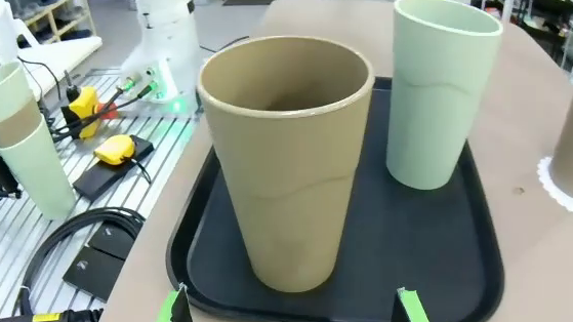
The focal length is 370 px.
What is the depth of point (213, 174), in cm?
34.8
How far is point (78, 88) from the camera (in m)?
0.625
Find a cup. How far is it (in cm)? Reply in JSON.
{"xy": [287, 98], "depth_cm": 21.9}
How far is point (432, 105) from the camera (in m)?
0.256
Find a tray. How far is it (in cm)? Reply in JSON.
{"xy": [426, 242], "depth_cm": 28.3}
